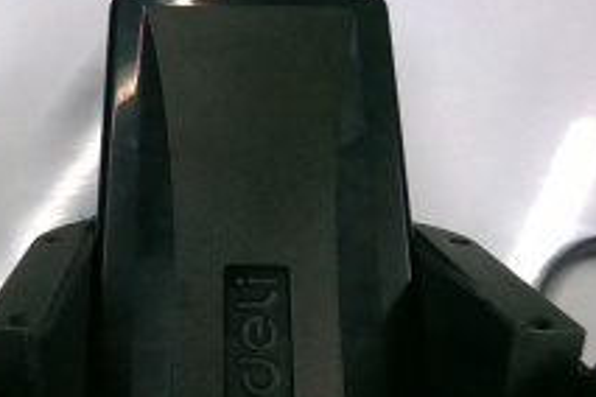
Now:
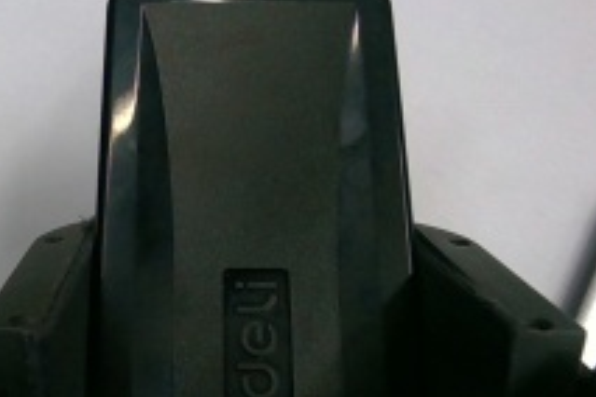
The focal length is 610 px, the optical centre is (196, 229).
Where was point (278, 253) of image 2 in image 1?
moved
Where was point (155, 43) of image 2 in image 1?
moved
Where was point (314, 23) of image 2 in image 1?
moved
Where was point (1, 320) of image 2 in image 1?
on the gripper
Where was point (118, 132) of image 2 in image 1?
moved
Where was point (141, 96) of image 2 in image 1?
moved
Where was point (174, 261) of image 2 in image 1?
moved
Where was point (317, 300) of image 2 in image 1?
moved
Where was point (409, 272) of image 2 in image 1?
on the gripper
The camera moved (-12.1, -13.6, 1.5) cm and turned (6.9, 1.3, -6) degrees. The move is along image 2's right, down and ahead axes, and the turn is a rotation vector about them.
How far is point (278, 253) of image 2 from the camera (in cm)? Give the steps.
In image 1: it moved, so can't triangulate
Estimated depth ≈ 8.5 cm
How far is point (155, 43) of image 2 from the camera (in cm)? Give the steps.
In image 1: it moved, so can't triangulate
Estimated depth ≈ 9.2 cm
